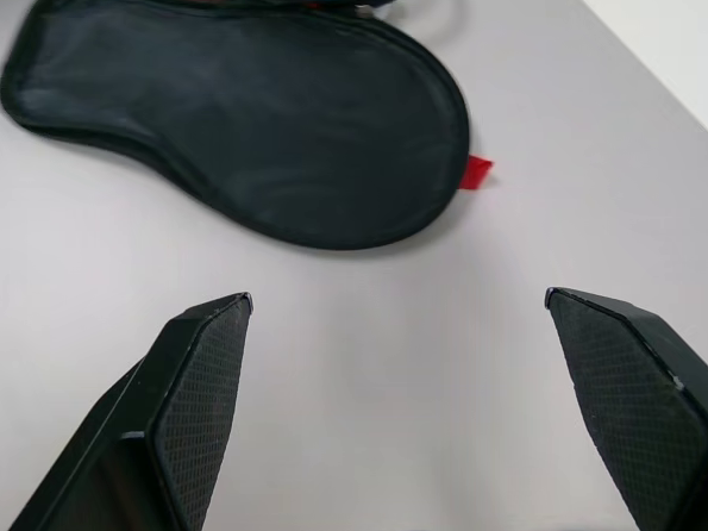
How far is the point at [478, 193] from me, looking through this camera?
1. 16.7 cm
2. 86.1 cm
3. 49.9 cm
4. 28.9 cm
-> 4. 28.9 cm
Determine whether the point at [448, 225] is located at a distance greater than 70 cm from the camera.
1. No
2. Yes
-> 1. No
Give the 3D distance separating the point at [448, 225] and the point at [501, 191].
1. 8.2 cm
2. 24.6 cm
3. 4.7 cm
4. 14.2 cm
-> 3. 4.7 cm
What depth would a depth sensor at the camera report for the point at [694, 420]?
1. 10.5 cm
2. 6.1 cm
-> 2. 6.1 cm
